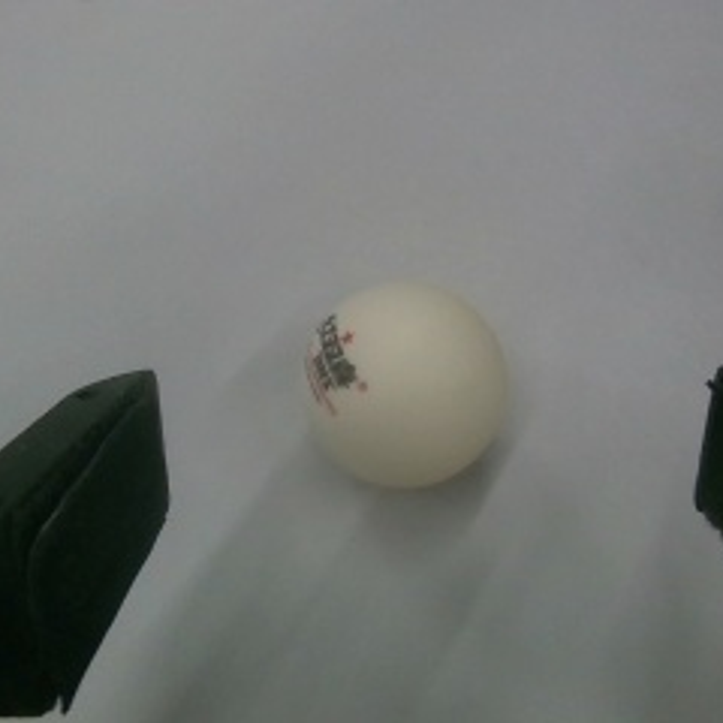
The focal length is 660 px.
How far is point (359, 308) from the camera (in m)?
0.119
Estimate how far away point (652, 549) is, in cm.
13.7
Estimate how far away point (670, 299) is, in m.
0.177
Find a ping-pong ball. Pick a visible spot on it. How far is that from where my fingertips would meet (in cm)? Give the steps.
Where the fingertips would meet: at (423, 405), depth: about 11.4 cm
Ping-pong ball: at (405, 359), depth: about 11.3 cm
Ahead = object depth - fingertip depth = 11.3 - 11.4 = -0.1 cm
Right of the fingertips: about -0.3 cm
Down from the fingertips: about -0.8 cm
Total distance = sqrt(ahead^2 + right^2 + down^2) = sqrt((-0.1)^2 + (-0.3)^2 + (-0.8)^2) = 0.9 cm
